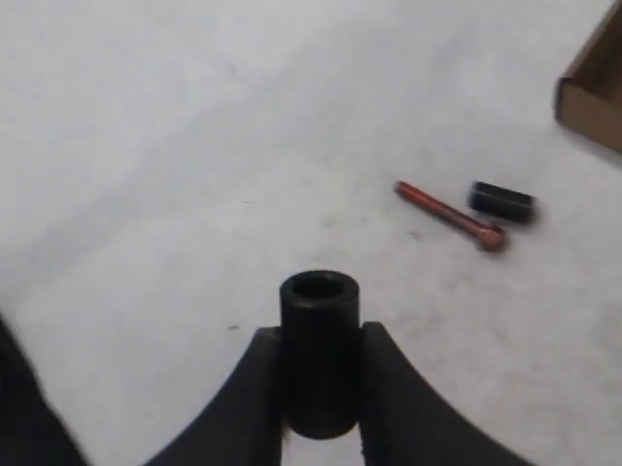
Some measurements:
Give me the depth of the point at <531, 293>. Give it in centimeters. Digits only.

27.0

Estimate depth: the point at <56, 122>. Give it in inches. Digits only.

18.3

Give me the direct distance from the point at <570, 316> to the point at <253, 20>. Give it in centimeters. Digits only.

32.0

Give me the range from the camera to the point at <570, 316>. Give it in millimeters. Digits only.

260

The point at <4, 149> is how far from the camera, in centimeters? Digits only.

48.3

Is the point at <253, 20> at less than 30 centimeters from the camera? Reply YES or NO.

NO

